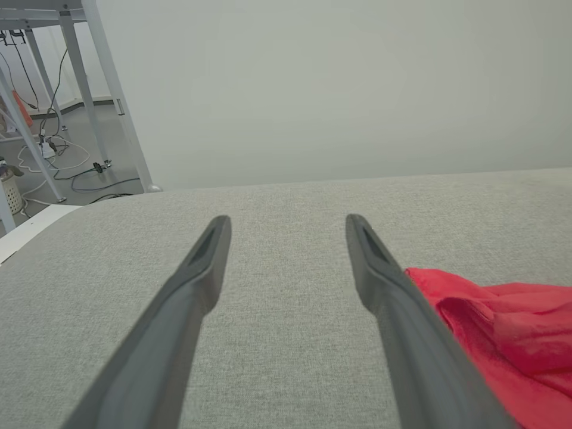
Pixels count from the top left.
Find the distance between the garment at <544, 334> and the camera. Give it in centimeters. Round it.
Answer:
16cm.
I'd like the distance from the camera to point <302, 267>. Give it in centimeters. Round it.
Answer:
28cm.
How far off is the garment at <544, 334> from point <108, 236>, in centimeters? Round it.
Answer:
42cm.
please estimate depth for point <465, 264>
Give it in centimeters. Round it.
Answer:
27cm.
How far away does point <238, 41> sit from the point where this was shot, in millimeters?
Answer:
527mm.
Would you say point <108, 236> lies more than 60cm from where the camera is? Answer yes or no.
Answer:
No.
